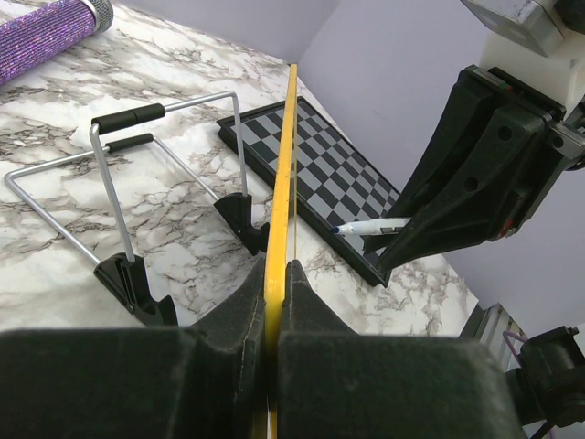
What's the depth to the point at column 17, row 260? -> approximately 24.2 cm
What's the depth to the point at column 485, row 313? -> approximately 72.1 cm
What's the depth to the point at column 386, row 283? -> approximately 48.8 cm
